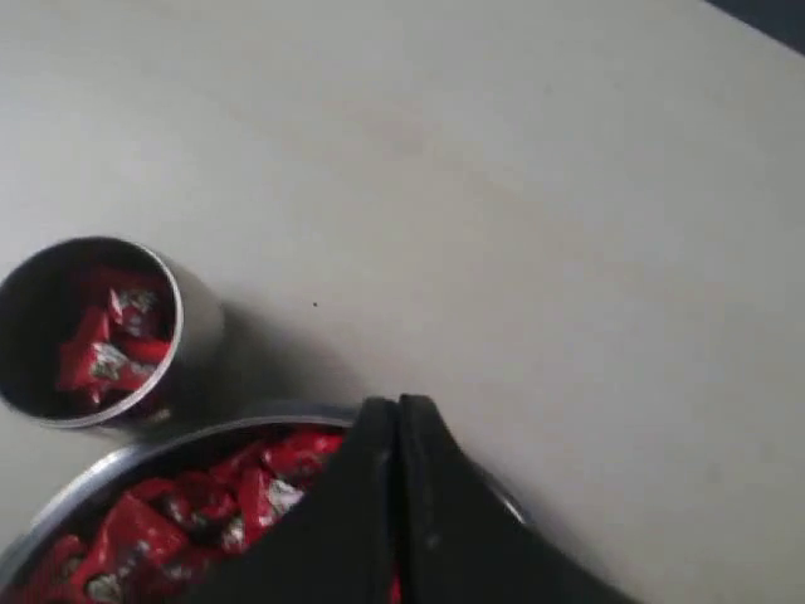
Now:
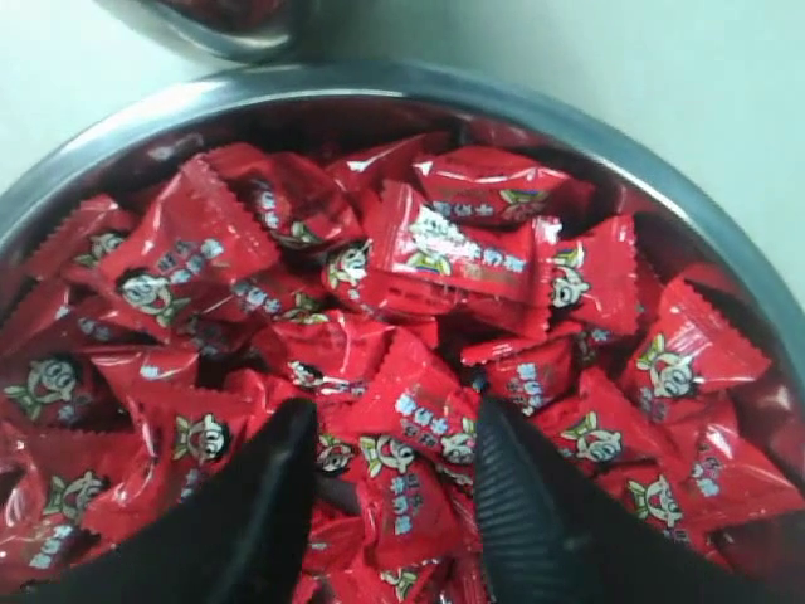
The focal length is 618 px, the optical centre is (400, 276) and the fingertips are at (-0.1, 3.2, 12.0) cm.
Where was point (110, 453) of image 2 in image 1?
out of view
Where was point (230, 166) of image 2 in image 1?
[148, 493]
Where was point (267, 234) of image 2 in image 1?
[177, 527]
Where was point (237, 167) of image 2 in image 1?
[152, 493]
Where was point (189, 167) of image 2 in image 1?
[121, 501]
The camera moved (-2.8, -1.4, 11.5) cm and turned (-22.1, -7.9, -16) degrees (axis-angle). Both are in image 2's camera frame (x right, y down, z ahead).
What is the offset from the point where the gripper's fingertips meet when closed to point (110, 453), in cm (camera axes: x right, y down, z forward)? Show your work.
Match in image 1: out of view, so can't triangulate
Estimated depth ≈ 16.3 cm
Right of the camera = (x - centre x) × depth / focal length = (110 - 400) × 16.3 / 618 = -7.6 cm
Down from the camera = (y - centre y) × depth / focal length = (453 - 276) × 16.3 / 618 = 4.7 cm
Offset = (right, down, depth) - fingertips = (-7.6, 4.7, 16.3) - (-0.1, 3.2, 12.0) = (-7.5, 1.5, 4.3) cm
Is that point where the fingertips would close? no
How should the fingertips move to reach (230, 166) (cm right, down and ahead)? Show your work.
Match in image 1: (148, 493)
Lens distortion: small, but the shift is too small to rely on once the turn is undone
Estimated depth ≈ 14.0 cm
Right of the camera = (x - centre x) × depth / focal length = (230 - 400) × 14.0 / 618 = -3.9 cm
Down from the camera = (y - centre y) × depth / focal length = (166 - 276) × 14.0 / 618 = -2.5 cm
Offset = (right, down, depth) - fingertips = (-3.9, -2.5, 14.0) - (-0.1, 3.2, 12.0) = (-3.8, -5.7, 2.0) cm
Is that point where the fingertips would close? no
